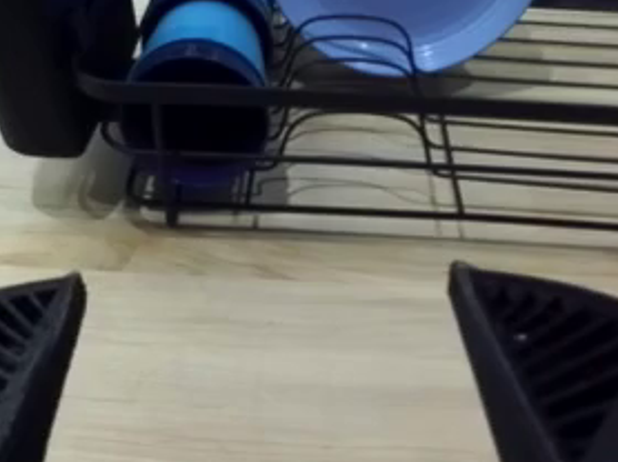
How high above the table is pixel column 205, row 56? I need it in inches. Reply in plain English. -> Its height is 4 inches.
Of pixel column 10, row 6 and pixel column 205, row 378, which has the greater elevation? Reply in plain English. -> It's pixel column 10, row 6.
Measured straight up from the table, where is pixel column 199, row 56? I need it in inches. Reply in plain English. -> It's 4 inches up.
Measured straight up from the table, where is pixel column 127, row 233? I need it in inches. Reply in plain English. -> Its height is 0 inches.
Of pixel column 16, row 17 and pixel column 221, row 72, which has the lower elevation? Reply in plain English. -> It's pixel column 221, row 72.
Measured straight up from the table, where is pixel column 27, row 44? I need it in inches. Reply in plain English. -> Its height is 4 inches.
